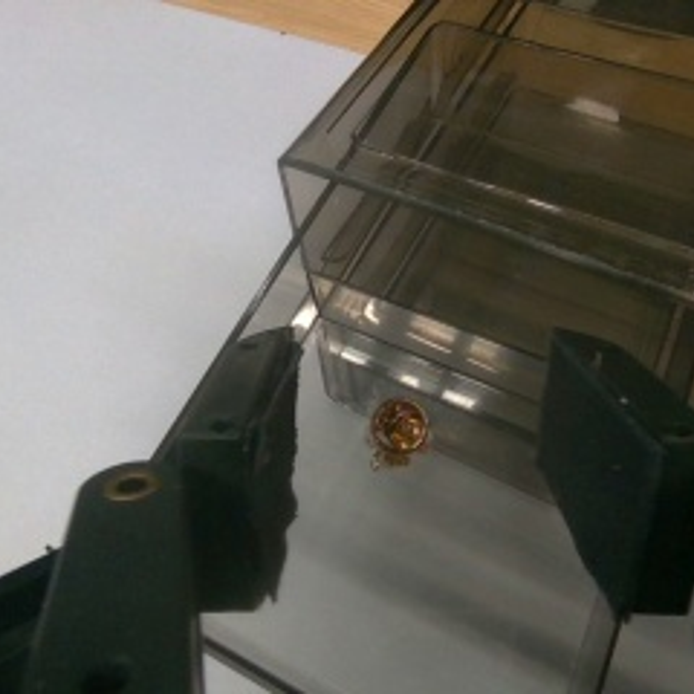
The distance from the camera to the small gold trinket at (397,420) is five inches.
